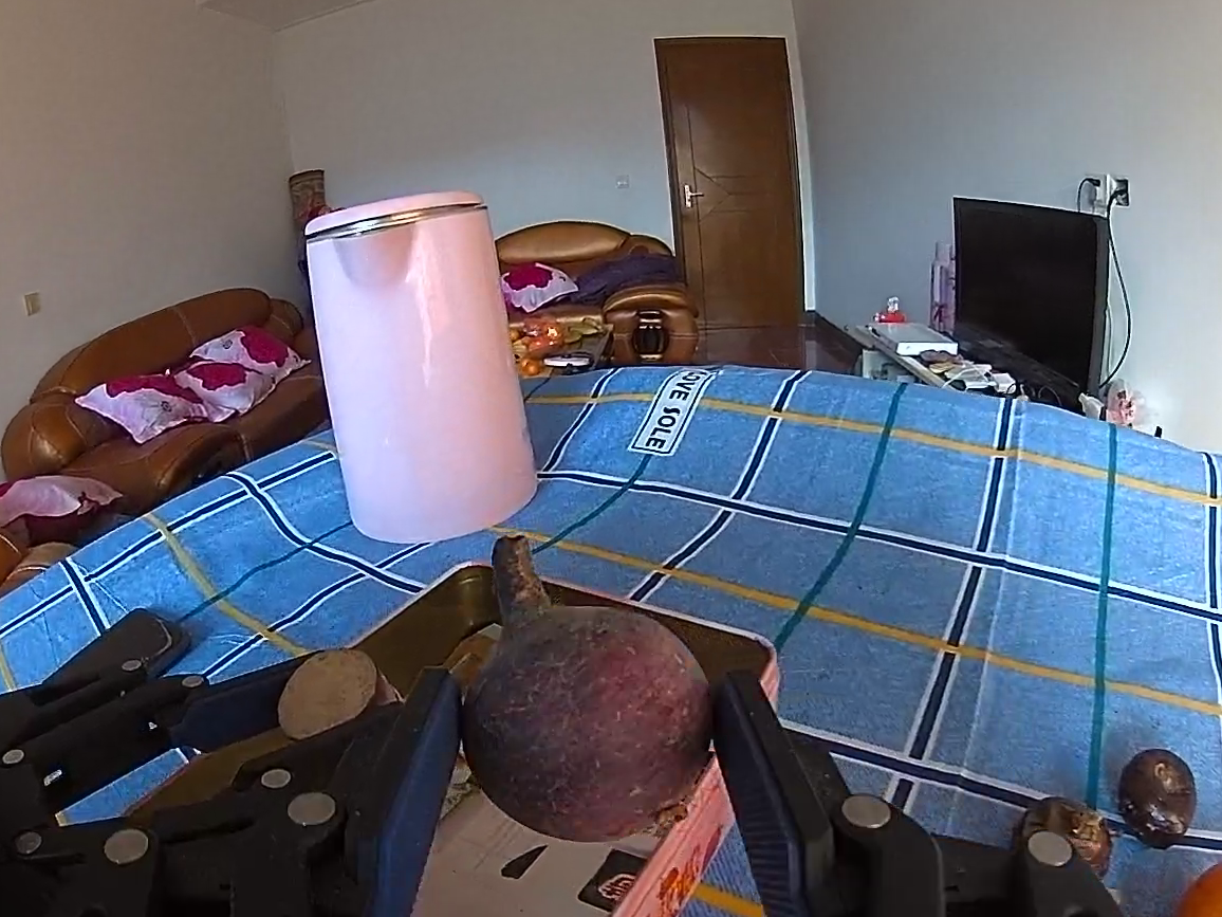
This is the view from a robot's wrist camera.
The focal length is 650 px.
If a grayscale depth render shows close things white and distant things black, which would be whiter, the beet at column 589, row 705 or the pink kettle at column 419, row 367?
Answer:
The beet
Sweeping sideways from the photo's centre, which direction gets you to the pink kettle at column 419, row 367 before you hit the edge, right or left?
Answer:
Left
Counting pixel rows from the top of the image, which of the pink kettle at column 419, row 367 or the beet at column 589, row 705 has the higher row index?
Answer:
The beet
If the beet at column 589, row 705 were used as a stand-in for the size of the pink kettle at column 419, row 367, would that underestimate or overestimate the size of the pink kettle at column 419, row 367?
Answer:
Underestimate
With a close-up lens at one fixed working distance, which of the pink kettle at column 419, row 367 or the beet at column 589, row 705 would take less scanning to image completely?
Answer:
The beet
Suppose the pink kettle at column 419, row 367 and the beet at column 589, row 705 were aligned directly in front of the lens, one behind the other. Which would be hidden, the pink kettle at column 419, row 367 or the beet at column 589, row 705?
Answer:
The pink kettle
